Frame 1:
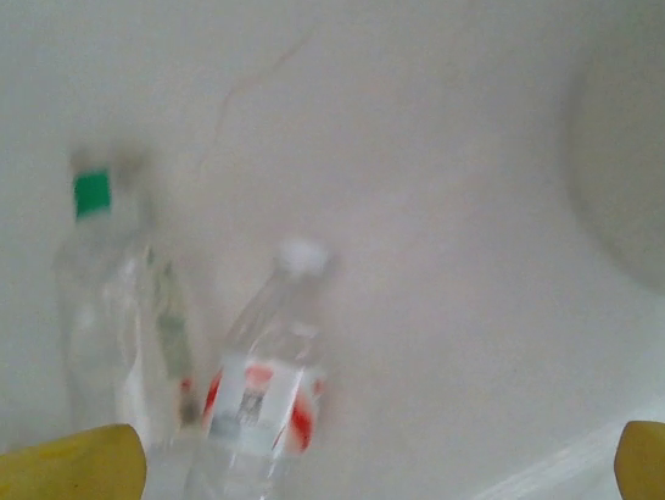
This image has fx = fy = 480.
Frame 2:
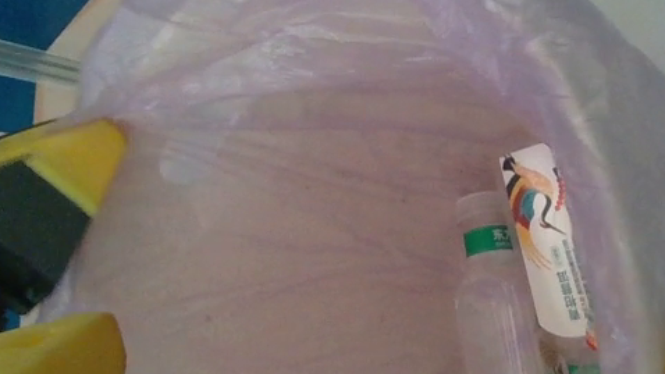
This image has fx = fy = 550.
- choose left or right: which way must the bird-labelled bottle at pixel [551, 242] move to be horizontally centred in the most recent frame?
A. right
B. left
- B.
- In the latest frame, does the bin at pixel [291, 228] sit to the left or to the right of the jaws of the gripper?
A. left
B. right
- A.
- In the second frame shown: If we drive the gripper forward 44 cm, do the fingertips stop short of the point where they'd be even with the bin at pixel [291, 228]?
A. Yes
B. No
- B.
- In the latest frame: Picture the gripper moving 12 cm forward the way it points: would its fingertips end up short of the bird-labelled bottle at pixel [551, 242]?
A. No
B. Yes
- B.
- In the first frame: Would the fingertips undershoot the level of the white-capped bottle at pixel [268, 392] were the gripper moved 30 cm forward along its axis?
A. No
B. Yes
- A.
